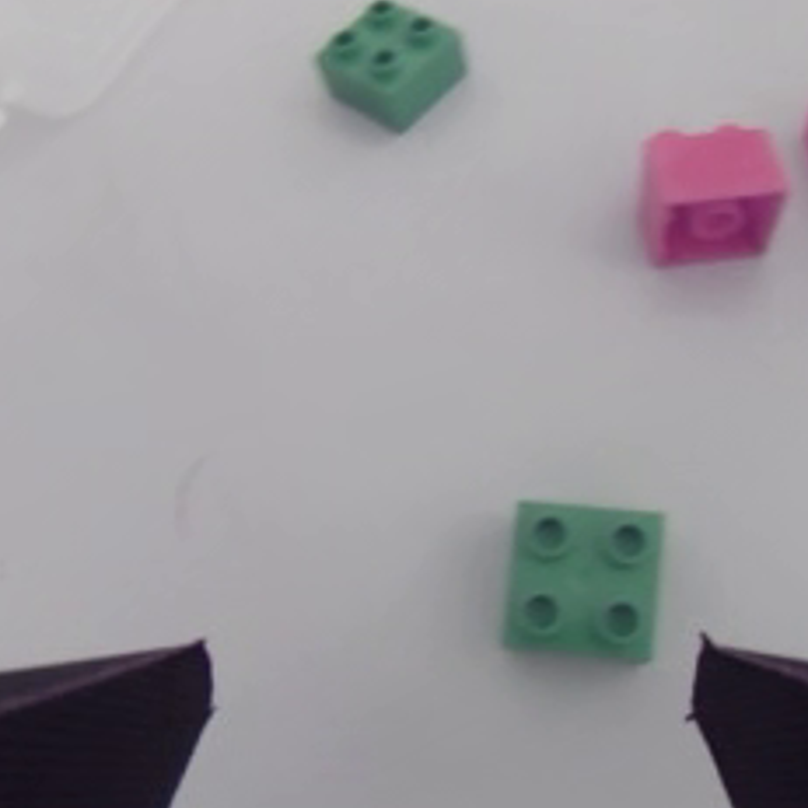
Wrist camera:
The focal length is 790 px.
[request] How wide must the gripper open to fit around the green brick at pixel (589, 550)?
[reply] 2.9 cm
